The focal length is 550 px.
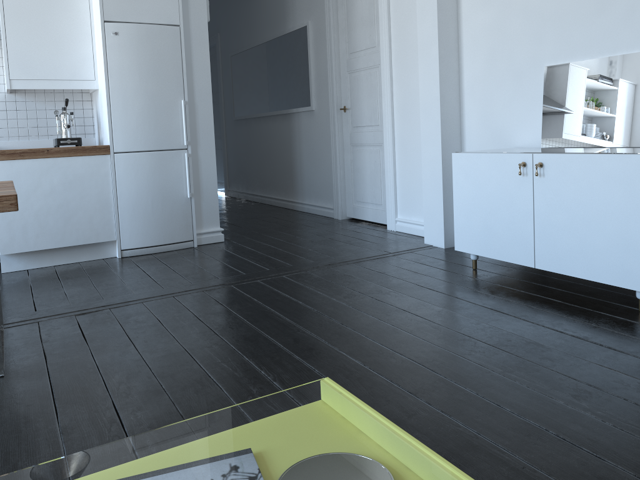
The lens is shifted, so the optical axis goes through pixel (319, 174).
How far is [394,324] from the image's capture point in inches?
99.5

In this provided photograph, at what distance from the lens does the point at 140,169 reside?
14.1 ft

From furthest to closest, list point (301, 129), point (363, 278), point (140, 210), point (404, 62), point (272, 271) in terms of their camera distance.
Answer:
point (301, 129)
point (404, 62)
point (140, 210)
point (272, 271)
point (363, 278)

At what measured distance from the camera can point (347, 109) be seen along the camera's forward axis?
5517mm

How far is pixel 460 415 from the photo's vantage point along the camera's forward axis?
1699 millimetres

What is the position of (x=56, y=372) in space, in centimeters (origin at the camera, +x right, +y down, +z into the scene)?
(-104, 78, 217)

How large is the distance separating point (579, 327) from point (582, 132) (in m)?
1.29

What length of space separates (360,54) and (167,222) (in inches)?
93.6

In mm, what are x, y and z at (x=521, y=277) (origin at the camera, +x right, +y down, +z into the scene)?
(1175, 599, 3208)

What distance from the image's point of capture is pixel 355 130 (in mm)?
5432

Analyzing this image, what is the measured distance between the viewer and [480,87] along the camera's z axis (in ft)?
12.8

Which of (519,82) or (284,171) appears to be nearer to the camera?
(519,82)

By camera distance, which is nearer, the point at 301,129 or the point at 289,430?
the point at 301,129

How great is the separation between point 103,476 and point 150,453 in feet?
3.10

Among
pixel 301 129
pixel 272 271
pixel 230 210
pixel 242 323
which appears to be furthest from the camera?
pixel 230 210

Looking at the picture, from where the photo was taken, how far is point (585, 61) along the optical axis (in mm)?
3182

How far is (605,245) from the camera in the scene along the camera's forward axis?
2.57 m

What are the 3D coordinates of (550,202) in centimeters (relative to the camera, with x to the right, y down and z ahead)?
(118, 15, 282)

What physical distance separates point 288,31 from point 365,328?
452 cm

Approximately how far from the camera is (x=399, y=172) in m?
4.78

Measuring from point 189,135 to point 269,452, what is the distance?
19.9 ft

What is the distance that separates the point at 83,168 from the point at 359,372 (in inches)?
116

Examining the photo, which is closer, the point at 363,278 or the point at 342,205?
the point at 363,278
